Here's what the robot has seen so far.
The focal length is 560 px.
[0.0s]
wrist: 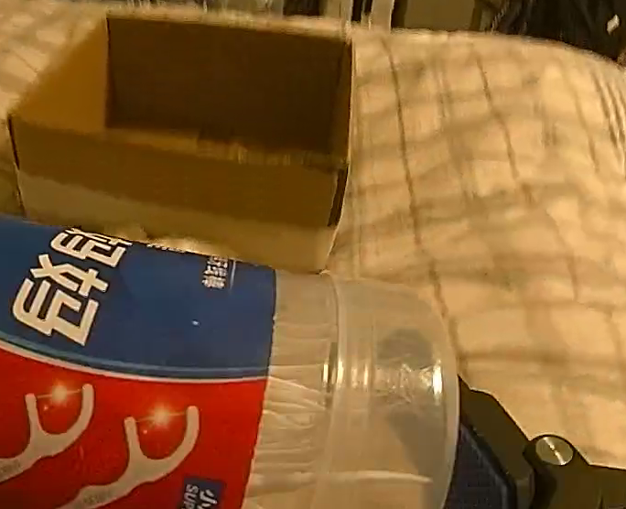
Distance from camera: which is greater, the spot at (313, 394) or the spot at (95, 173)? spot at (95, 173)
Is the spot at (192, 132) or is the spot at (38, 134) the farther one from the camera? spot at (192, 132)
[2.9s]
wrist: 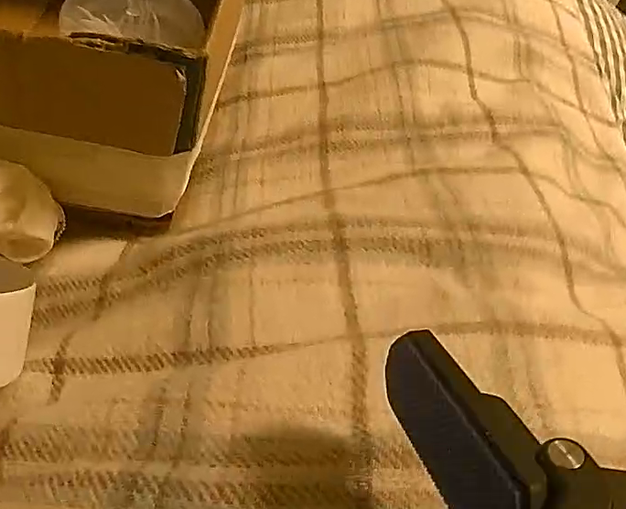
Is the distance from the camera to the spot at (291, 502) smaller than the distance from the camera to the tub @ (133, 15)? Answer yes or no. Yes
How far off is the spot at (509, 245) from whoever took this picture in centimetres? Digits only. 20.3
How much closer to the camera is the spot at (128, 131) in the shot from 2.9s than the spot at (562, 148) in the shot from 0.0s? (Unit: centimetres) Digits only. 25.9
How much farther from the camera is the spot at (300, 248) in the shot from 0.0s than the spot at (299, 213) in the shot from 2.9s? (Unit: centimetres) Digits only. 14.1
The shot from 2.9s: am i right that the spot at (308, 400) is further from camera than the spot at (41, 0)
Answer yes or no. No
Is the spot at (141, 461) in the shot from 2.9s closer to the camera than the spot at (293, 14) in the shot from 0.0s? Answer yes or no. Yes
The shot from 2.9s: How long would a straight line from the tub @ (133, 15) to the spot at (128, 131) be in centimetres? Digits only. 5.6
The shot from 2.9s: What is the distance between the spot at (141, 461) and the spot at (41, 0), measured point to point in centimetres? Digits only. 32.7
